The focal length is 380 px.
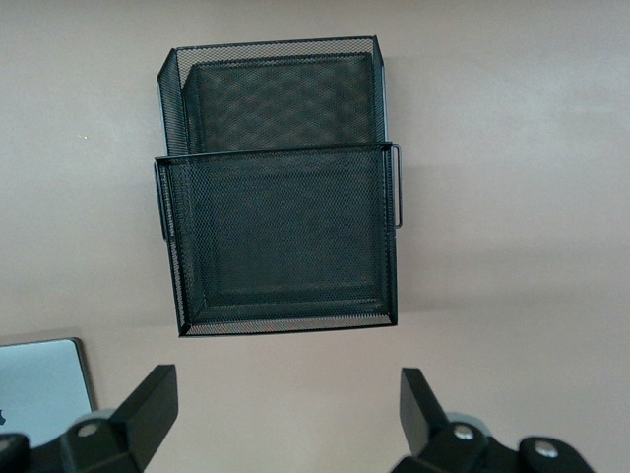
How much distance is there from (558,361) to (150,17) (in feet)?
2.566

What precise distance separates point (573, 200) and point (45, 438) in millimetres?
889

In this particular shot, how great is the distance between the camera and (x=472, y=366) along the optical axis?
23.21 inches

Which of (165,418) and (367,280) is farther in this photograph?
(367,280)

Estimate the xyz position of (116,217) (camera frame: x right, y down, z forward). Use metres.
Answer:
(-0.295, -0.030, 0.557)

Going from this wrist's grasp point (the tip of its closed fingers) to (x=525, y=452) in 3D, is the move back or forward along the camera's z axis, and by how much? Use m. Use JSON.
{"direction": "back", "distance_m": 0.068}

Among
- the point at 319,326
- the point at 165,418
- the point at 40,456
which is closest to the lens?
the point at 40,456

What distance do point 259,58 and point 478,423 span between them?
64.1cm

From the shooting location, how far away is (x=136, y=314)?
1.902 feet

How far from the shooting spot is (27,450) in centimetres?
10.3

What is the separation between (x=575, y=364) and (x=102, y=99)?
0.808 m

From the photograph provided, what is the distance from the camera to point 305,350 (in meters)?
0.587

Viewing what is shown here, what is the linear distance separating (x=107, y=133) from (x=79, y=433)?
0.533 metres

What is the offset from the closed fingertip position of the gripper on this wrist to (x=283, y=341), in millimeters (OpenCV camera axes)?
(-41, 99, 422)

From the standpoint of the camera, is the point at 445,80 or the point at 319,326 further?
the point at 445,80

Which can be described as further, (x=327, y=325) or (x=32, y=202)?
(x=32, y=202)

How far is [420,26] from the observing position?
0.513 meters

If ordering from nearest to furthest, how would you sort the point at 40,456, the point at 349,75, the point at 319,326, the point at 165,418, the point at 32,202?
the point at 40,456 → the point at 165,418 → the point at 319,326 → the point at 349,75 → the point at 32,202

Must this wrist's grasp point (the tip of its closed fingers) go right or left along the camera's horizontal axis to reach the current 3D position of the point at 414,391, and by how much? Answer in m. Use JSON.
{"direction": "right", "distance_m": 0.044}

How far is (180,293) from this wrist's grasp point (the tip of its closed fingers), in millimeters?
304

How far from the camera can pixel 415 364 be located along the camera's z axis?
590 millimetres

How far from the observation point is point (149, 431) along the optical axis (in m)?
0.124

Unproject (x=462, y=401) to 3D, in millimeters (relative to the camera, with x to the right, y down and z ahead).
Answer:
(229, 259, 599)

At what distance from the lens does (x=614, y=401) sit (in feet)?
1.960

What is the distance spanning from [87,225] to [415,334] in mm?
519

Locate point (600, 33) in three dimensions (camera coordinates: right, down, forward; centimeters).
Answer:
(38.4, -27.7, 51.2)

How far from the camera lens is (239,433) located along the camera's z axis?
61.1 cm
